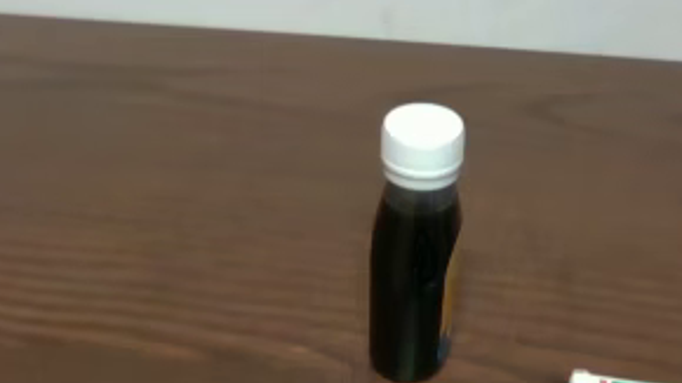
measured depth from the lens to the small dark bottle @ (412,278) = 0.29 meters
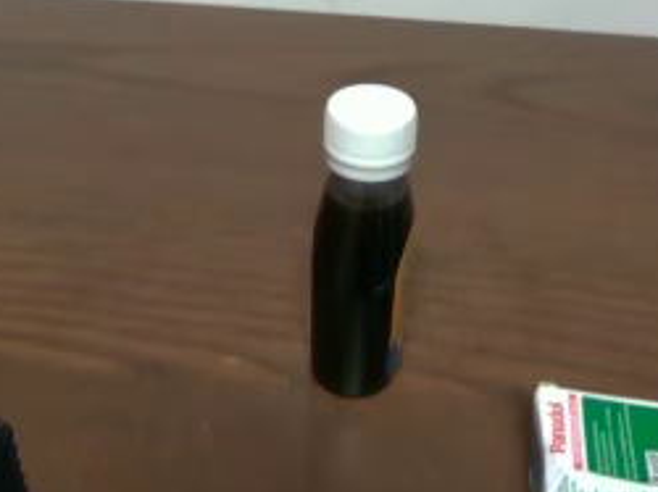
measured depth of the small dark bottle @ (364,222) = 0.28 meters
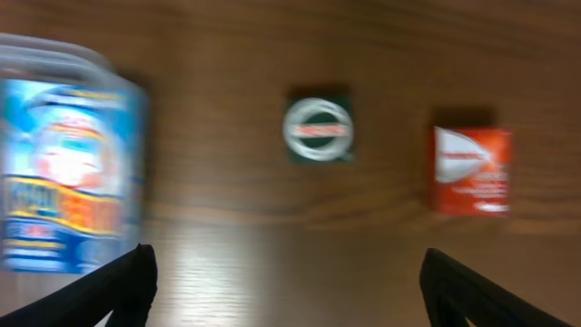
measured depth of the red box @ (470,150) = 0.28 meters
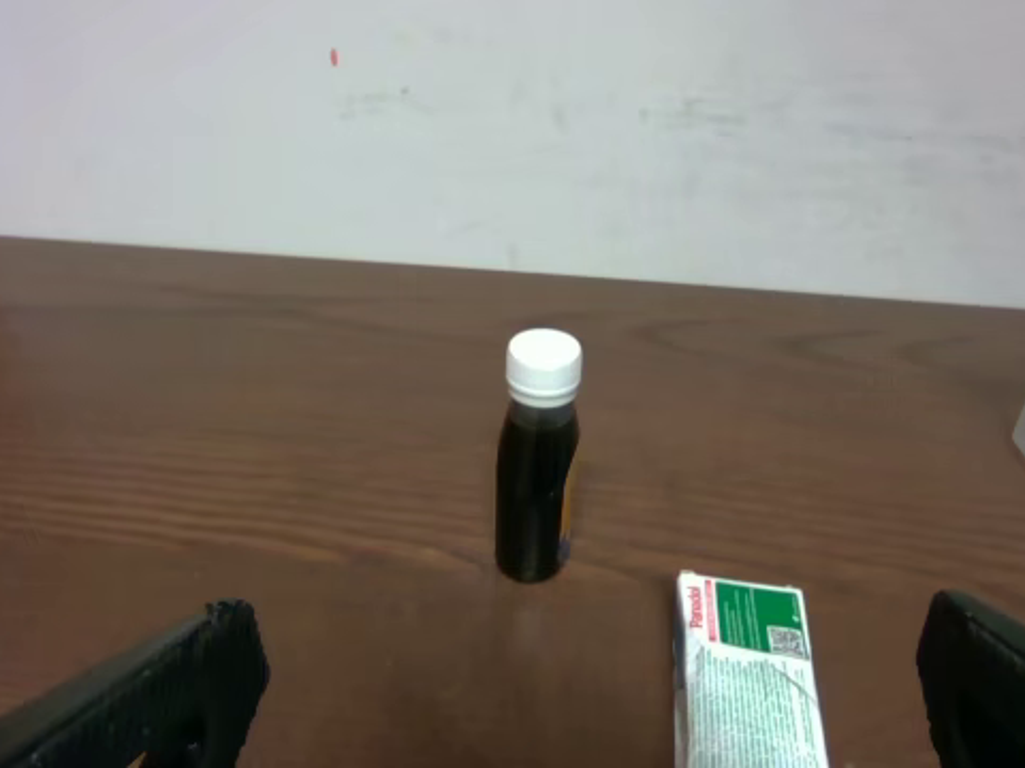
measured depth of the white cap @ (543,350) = 0.27 meters
